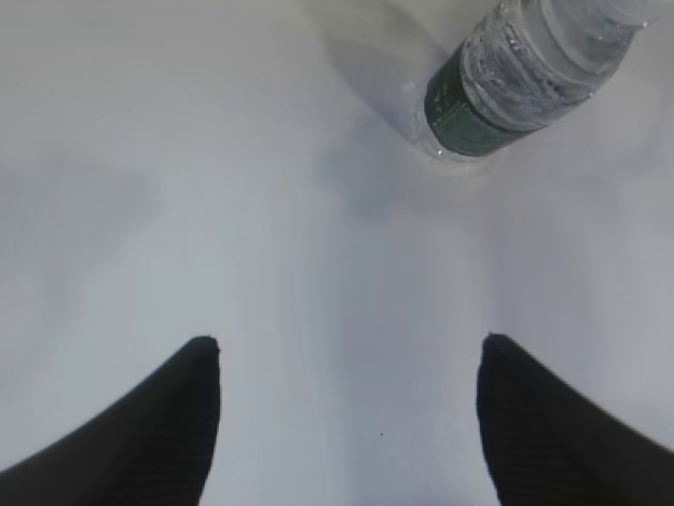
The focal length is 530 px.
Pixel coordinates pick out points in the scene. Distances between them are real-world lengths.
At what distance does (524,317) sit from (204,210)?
0.684ft

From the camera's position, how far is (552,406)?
8.9 centimetres

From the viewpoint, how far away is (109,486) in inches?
2.64

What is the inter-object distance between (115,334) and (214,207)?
88 millimetres

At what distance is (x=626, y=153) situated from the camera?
0.356 meters

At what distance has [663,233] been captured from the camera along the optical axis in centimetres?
35.7

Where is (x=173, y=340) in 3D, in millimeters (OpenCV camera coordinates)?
(-92, 49, 303)

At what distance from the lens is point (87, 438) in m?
0.079

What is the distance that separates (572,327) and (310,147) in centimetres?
20.2

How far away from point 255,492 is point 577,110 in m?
0.312

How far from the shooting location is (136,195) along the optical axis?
303 millimetres

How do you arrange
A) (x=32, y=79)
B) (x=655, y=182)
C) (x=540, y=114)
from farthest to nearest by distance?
(x=655, y=182)
(x=32, y=79)
(x=540, y=114)

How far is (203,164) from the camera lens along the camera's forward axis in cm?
31.0

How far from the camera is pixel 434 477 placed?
0.323 m

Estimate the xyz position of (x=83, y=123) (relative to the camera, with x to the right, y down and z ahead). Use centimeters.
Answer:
(-14.3, -7.3, 30.0)

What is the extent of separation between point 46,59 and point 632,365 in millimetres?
401

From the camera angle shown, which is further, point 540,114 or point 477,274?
point 477,274

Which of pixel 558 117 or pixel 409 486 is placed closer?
pixel 558 117

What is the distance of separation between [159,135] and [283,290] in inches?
4.53

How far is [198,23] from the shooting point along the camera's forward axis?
313 mm

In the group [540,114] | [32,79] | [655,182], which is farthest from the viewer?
[655,182]

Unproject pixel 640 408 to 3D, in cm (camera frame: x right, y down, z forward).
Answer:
(19.5, 10.0, 34.7)

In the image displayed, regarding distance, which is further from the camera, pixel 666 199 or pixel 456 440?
pixel 666 199
